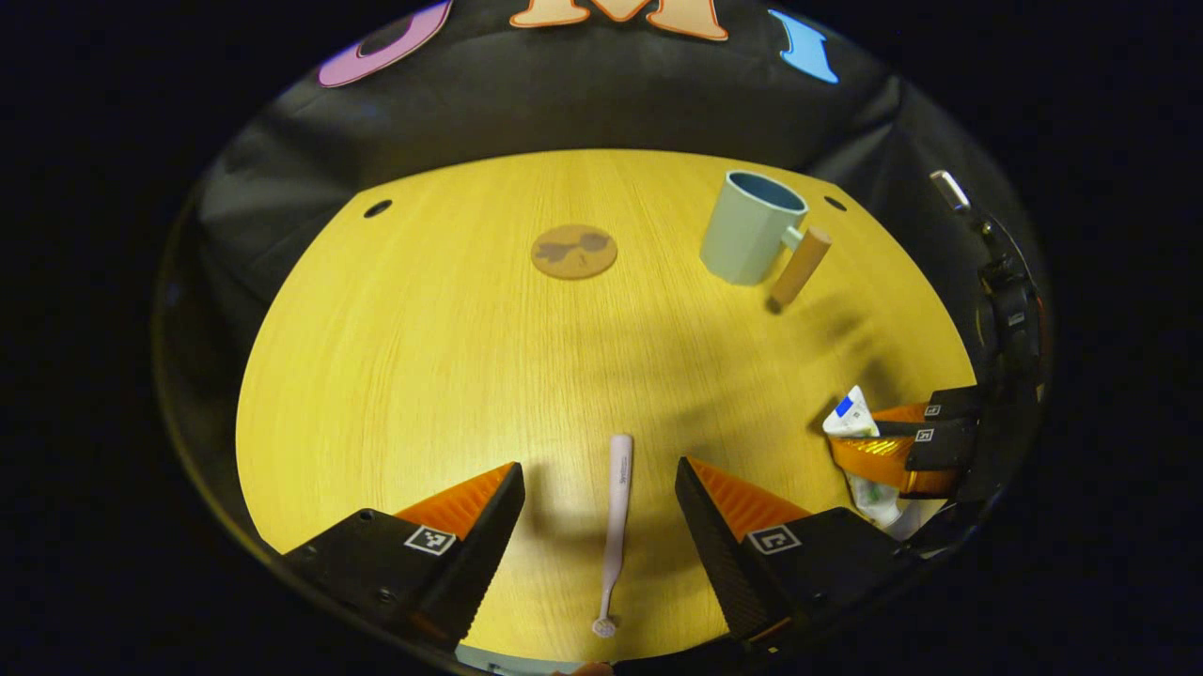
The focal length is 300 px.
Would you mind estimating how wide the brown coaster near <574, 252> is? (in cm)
Just about 8.3 centimeters.
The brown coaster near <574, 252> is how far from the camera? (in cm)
Maybe 27.6 centimeters.
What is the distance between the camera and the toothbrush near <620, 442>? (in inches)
About 7.0 inches.
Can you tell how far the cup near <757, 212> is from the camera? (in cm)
About 19.3 centimeters.
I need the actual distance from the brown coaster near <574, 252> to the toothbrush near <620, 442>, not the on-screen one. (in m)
My estimate is 0.201 meters.
